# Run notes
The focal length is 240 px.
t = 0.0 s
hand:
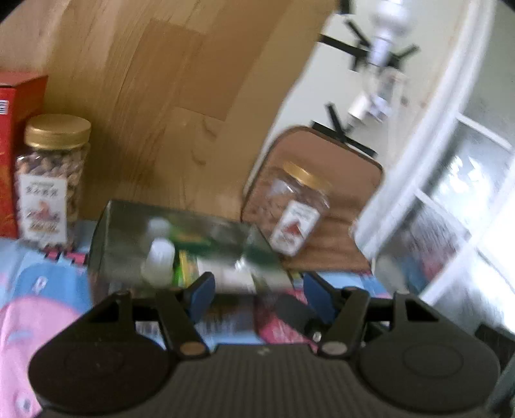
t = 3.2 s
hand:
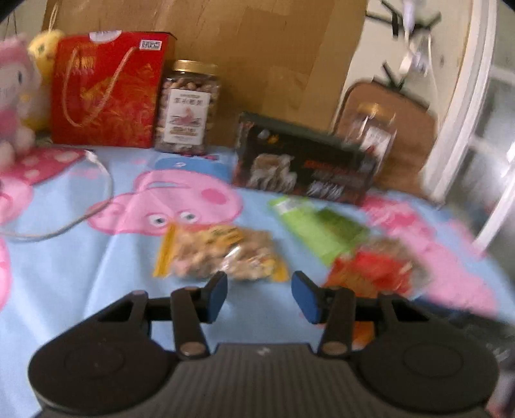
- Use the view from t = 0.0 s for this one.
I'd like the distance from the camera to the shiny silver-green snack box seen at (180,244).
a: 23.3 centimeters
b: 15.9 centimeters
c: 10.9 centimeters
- a
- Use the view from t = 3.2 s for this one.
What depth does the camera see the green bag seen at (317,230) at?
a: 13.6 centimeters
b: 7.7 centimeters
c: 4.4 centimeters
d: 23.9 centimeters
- d
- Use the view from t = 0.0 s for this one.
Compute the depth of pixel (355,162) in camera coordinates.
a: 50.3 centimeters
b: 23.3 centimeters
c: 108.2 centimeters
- a
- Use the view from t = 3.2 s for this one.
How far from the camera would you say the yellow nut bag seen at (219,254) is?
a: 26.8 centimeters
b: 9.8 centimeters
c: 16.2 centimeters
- c
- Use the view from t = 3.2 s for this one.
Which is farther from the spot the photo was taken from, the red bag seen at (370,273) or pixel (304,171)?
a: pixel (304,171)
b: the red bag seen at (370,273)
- a
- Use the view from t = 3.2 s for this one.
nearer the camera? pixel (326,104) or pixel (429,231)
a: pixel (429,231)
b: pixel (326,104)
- a
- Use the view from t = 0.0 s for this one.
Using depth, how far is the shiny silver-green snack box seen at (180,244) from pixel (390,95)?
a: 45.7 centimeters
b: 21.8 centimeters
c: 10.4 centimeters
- a
